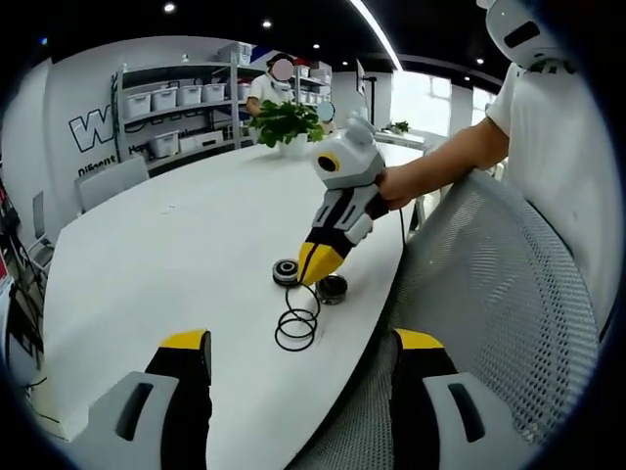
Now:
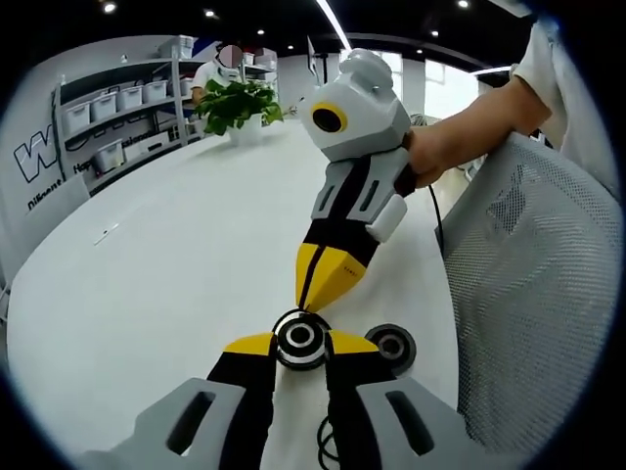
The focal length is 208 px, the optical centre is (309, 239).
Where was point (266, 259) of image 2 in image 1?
[286, 235]
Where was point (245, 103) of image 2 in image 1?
[294, 123]
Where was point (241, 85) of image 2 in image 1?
[291, 106]
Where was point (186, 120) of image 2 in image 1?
[241, 123]
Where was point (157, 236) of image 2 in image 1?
[217, 214]
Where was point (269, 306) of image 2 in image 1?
[280, 257]
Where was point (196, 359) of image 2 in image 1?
[231, 275]
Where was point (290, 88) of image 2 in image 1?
[343, 102]
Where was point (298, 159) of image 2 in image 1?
hidden
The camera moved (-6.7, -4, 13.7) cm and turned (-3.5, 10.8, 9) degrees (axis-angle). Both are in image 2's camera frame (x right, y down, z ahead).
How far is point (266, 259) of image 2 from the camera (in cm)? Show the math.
In image 1: (286, 235)
Lens distortion: small
Without the rotation = (286, 235) rotated by (3.5, -10.8, -9) degrees = (244, 229)
Parallax in y = 229 - 259 = -30 px
Pixels from centre = 229 - 239 = -10 px
Depth = (focal length · move down - pixels from centre · move ahead) / parallax = (208 · (-4) - (-10) · 13.7) / (-30) = (-832 - (-137)) / (-30) = -695 / (-30) = 23.2 cm
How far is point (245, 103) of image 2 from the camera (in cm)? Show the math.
In image 1: (294, 123)
Lens distortion: too large to triangulate
Estimated depth ≈ 62.5 cm
